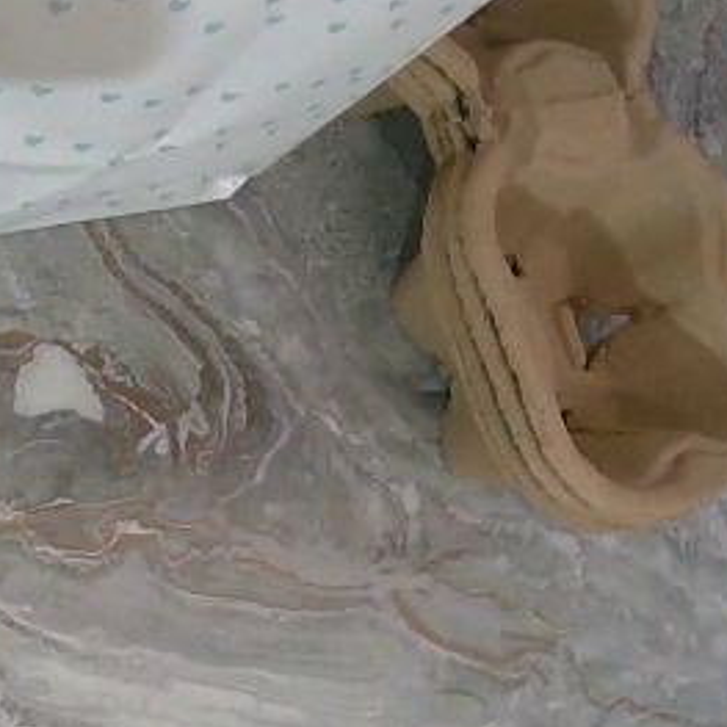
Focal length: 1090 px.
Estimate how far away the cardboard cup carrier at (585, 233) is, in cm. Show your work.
Actual span ≈ 9.8 cm
Endpoints: (395, 303), (725, 183)
Apparent span = √((725 − 395)² + (303 − 183)²) = 351 px
Distance from the camera = focal length × actual span ÷ apparent span = 1090 × 9.8 ÷ 351 = 30.4 cm
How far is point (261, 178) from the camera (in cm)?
29.0
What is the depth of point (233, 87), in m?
0.19
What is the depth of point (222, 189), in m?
0.27
